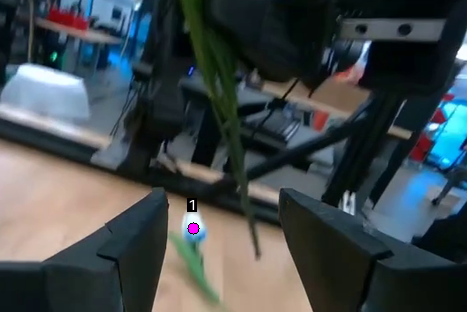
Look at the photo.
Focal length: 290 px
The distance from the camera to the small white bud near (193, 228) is 395 mm.
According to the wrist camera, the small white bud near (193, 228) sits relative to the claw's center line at 173 mm down.
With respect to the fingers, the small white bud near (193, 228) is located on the left.
